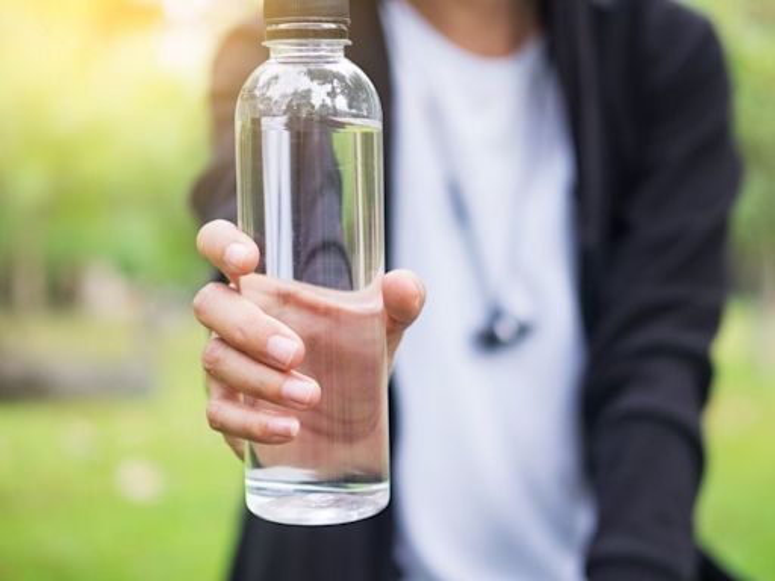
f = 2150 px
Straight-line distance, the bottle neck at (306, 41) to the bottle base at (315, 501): 8.1 inches.
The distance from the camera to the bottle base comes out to 37.7 inches.
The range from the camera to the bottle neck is 35.9 inches.
